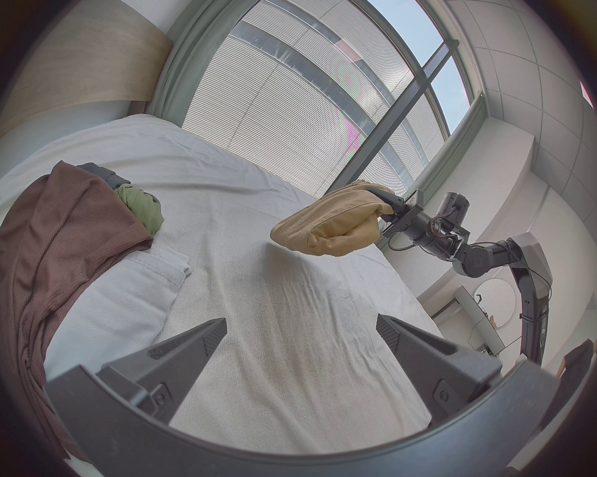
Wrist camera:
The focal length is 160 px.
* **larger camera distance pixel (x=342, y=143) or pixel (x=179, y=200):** pixel (x=342, y=143)
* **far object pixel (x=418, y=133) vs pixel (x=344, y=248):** pixel (x=418, y=133)
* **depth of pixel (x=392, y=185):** 1.55 metres
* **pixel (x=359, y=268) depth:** 0.69 metres
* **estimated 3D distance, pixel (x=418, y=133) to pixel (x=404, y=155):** 0.30 metres
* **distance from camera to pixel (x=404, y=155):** 1.35 metres
